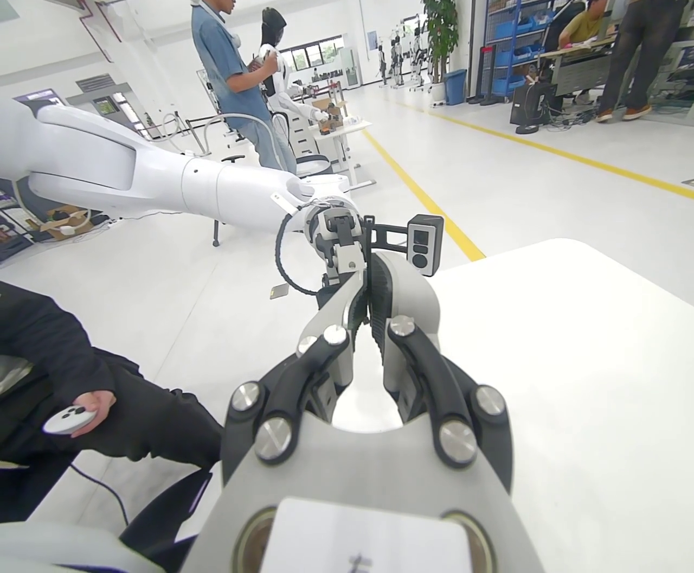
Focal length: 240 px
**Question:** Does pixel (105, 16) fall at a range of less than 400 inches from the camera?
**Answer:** Yep.

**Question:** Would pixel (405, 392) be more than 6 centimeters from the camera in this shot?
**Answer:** Yep.

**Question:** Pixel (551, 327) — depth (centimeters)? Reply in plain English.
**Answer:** Pixel (551, 327) lies at roughly 40.4 centimeters from the camera.

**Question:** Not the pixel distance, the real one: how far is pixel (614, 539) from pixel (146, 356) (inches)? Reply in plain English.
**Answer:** Pixel (614, 539) and pixel (146, 356) sit about 77.4 inches from each other.

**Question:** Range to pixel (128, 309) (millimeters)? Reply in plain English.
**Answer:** Pixel (128, 309) has a depth from the camera of 1803 millimeters.

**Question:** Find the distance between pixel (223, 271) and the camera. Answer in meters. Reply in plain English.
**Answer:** Measured from the camera, pixel (223, 271) is 1.951 meters away.

